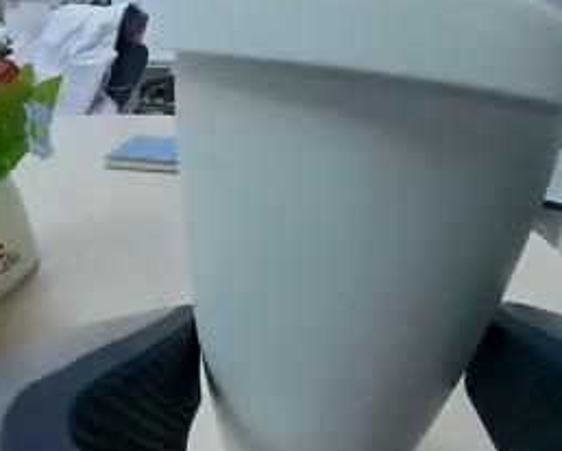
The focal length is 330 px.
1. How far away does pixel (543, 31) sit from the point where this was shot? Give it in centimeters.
Approximately 2.2 cm.
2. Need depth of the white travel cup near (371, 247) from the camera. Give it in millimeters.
Approximately 37 mm.
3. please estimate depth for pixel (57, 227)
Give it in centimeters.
Approximately 30.7 cm.
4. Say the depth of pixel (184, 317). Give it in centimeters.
Approximately 8.2 cm.
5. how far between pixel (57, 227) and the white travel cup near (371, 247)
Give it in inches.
Approximately 14.0 in.
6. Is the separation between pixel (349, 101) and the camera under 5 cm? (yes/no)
Yes.
